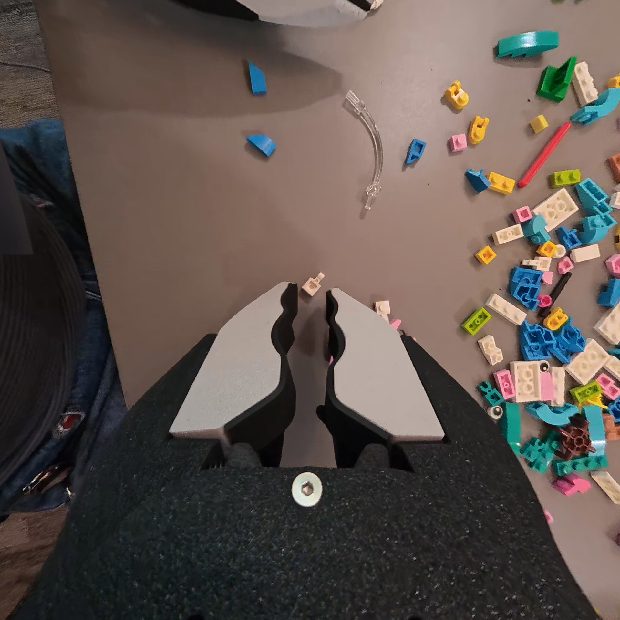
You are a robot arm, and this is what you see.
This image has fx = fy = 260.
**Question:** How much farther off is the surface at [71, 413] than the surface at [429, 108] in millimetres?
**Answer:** roughly 65 millimeters

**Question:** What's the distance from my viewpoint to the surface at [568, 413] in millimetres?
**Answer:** roughly 155 millimeters

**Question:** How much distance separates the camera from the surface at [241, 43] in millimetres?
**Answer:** roughly 150 millimeters

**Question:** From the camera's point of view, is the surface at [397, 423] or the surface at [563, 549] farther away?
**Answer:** the surface at [563, 549]

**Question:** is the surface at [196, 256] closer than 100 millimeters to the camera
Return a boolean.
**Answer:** false

